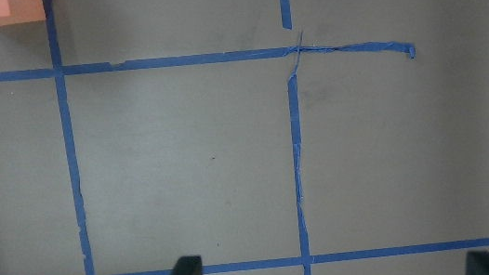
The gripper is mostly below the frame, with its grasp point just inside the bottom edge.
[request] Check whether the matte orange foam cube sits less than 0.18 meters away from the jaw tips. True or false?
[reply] False
